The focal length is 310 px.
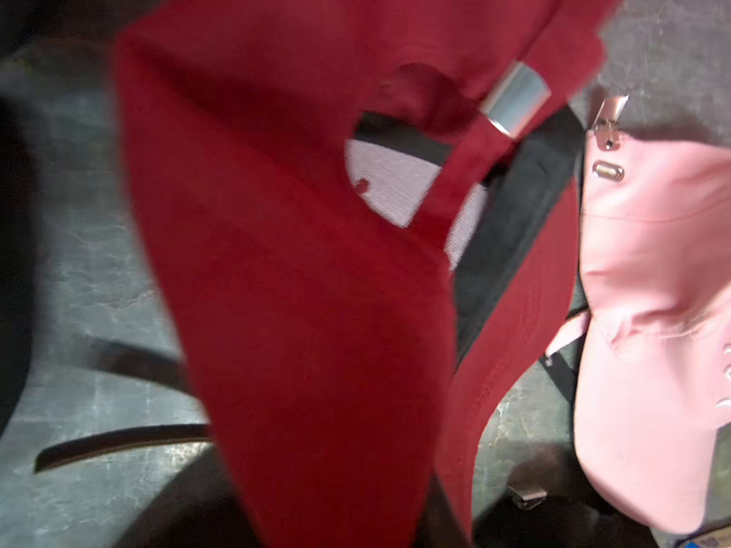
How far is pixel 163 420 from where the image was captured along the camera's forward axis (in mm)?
161

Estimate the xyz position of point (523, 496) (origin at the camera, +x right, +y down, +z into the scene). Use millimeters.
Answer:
(112, 147, 214)

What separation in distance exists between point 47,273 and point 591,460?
1.167 feet

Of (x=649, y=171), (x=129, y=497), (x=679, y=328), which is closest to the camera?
(x=129, y=497)

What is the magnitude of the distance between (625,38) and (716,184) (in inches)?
4.70

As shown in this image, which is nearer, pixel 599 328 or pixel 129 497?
pixel 129 497

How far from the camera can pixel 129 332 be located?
0.15 m

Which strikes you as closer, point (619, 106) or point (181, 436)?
point (181, 436)

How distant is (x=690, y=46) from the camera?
0.795ft

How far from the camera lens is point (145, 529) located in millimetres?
63

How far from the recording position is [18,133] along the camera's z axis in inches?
5.40

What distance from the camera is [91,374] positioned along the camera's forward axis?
5.96 inches

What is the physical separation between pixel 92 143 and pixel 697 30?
0.43 meters

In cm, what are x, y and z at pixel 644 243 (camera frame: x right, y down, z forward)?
(19.7, -2.0, 21.0)

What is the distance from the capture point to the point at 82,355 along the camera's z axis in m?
0.15

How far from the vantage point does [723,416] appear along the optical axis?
0.672 ft

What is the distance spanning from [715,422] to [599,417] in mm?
70

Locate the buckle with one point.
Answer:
[514, 100]
